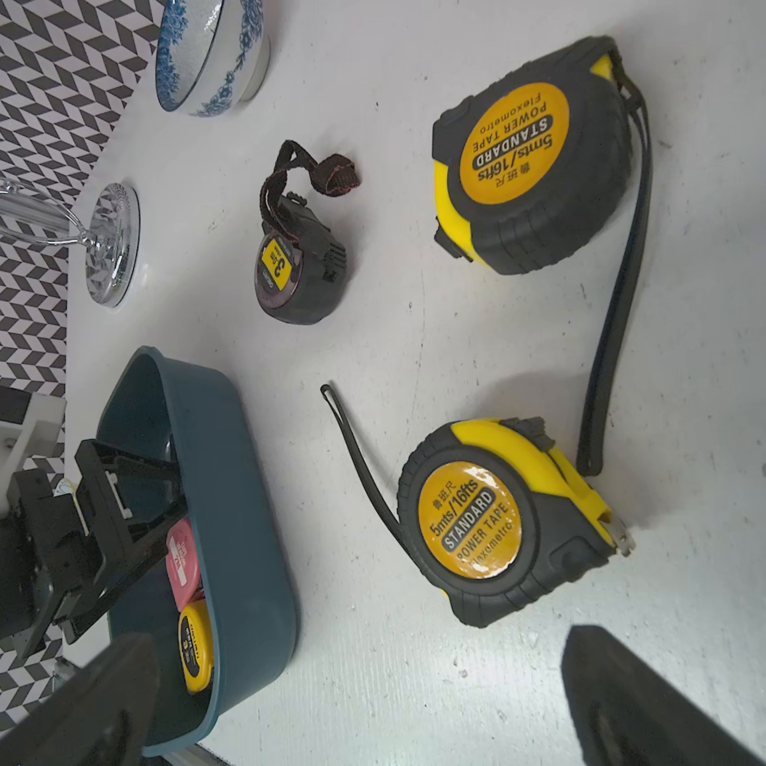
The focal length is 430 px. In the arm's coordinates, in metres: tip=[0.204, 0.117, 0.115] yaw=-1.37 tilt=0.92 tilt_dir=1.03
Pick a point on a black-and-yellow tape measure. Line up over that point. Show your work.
Black-and-yellow tape measure: pixel (482, 523)
Going straight down, the gripper lands at: (493, 577)
Error right in the picture ~ -0.002 m
Error up in the picture ~ 0.017 m
Picture right, in the arm's axes = (cos(yaw), sin(yaw)) = (cos(-1.37), sin(-1.37)) = (0.199, -0.980)
Picture up, in the arm's axes = (-sin(yaw), cos(yaw)) = (0.980, 0.199)
Move = error right * picture right + error up * picture up = -0.002 * (0.199, -0.980) + 0.017 * (0.980, 0.199) = (0.016, 0.005) m
New position = tip + move = (0.204, 0.117) + (0.016, 0.005) = (0.220, 0.122) m
Distance to move = sqrt(0.016**2 + 0.005**2) = 0.017 m
Already lined up (within 0.02 m)? 0.017 < 0.02, so yes
